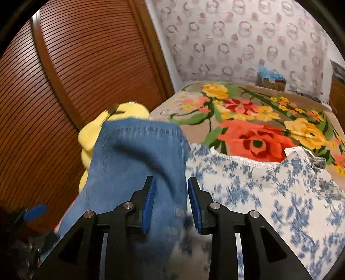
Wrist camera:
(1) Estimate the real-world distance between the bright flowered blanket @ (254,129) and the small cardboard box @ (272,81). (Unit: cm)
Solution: approx. 101.2 cm
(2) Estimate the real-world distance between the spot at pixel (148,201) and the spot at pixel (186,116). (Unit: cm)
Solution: approx. 58.5 cm
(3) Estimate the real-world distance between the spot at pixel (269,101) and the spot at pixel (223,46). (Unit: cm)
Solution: approx. 102.2 cm
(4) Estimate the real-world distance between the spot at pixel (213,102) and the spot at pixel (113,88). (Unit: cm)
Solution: approx. 55.4 cm
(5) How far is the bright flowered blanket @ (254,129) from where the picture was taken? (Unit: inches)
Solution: approx. 18.8 in
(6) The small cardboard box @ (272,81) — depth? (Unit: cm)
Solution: approx. 94.4 cm
